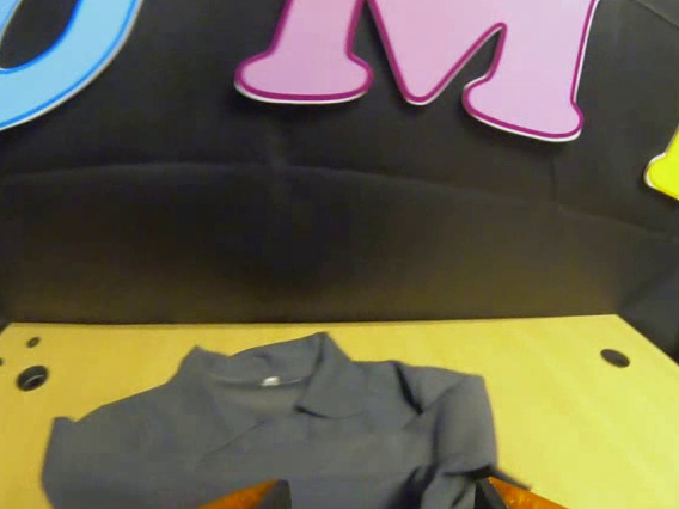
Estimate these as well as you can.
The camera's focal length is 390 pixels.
Q1. Point 399,135 from the grey shirt at 328,453, distance?
A1. I get 33.2 cm.

Q2. I want to know how far point 427,397 is from point 534,314.
A2. Around 28.5 cm, point to point.

Q3. What is the depth value of the grey shirt at 328,453?
A3. Close to 28.4 cm.

Q4. Point 399,135 closer than point 534,314? (yes/no)
A4. Yes

Q5. Straight-line distance, point 428,94 to point 600,349?
A5. approx 45.8 cm

